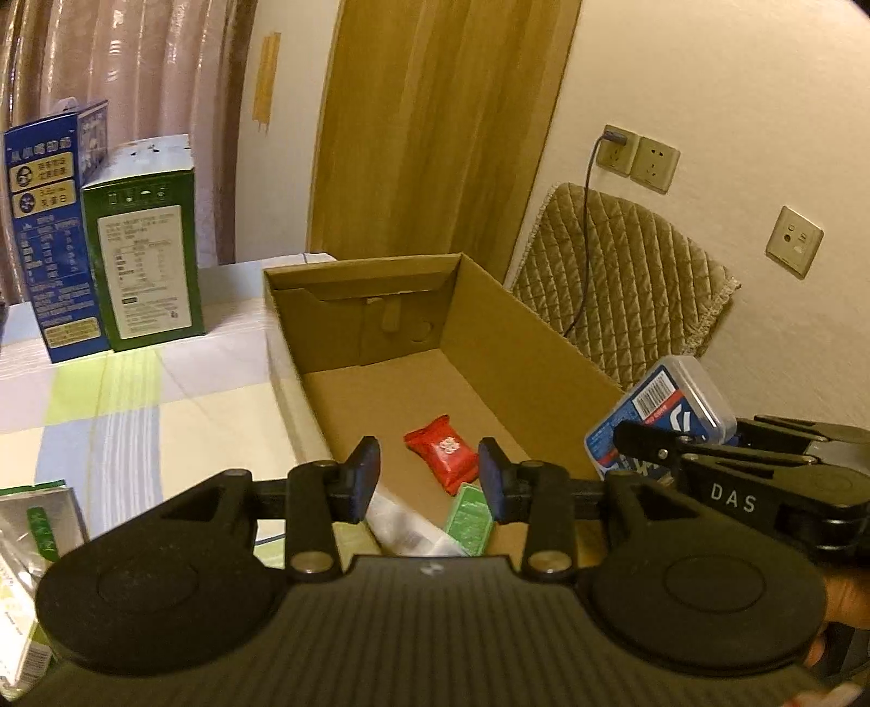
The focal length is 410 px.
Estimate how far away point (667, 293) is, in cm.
59.5
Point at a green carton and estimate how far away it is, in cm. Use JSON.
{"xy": [146, 245], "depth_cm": 33.5}
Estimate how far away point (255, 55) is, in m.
0.828
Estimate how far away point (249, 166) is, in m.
0.972
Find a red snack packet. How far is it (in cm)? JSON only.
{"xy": [443, 451], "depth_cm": 35.3}
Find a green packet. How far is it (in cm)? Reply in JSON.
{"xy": [467, 519], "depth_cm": 26.2}
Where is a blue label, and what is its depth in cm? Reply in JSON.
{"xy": [658, 413], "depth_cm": 18.3}
